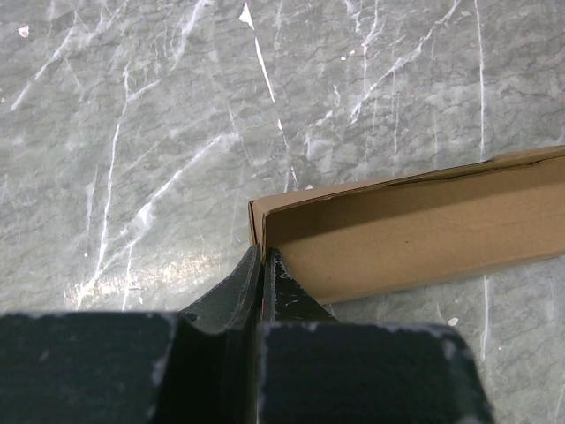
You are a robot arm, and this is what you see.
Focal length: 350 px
Input: How far does the camera sit from point <259, 94>? Use millimetres. Format: JSON
Output: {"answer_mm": 277}
Input: In terms of distance from the camera, by what margin does point <553, 111> exceed point <424, 366>? Use millimetres. Format: JSON
Output: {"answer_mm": 270}
Input: Depth-wise, point <397, 78> or point <352, 375>: which comes first? Format: JSON
Output: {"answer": "point <352, 375>"}
Input: Estimate the distance that separates point <424, 366> and point <524, 188>. Use millimetres. Format: JSON
Output: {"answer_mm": 195}
Input: How far apart are point <128, 200> and point <553, 111> in real space, point to point? Use millimetres. Format: JSON
Output: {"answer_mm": 363}
Input: What's the z-distance of point <524, 188> from the camera? Use millimetres. Format: JSON
Output: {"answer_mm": 184}
